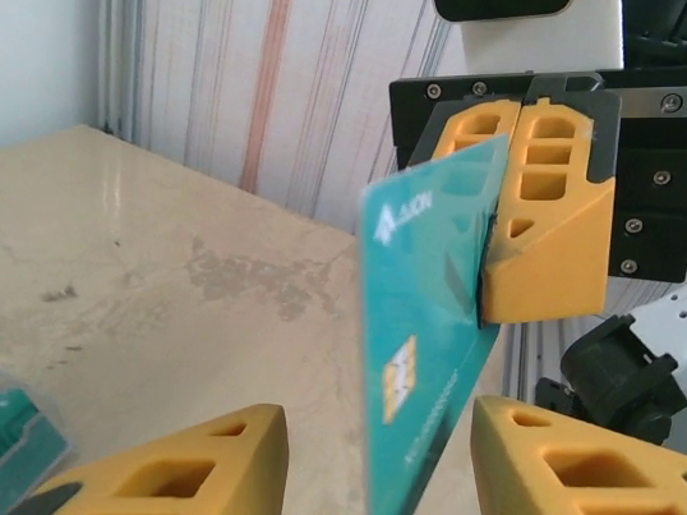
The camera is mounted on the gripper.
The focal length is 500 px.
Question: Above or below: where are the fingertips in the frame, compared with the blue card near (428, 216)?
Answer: below

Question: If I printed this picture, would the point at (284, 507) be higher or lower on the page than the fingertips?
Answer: lower

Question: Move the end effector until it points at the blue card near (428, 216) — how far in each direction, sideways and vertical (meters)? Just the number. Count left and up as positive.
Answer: -0.009, 0.039

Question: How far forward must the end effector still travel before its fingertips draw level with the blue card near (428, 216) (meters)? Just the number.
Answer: 0.007

